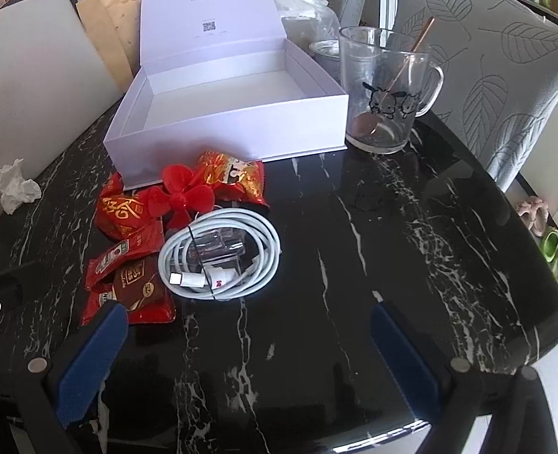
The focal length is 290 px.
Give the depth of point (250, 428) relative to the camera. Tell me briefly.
The depth of point (250, 428) is 13.2 cm.
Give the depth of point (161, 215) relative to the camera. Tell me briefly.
The depth of point (161, 215) is 21.0 cm.
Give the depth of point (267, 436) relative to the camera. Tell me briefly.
The depth of point (267, 436) is 12.9 cm.
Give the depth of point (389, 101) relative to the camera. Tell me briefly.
The depth of point (389, 101) is 21.7 cm.
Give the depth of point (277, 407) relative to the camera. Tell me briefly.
The depth of point (277, 407) is 14.0 cm.
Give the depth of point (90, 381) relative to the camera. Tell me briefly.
The depth of point (90, 381) is 6.6 cm.
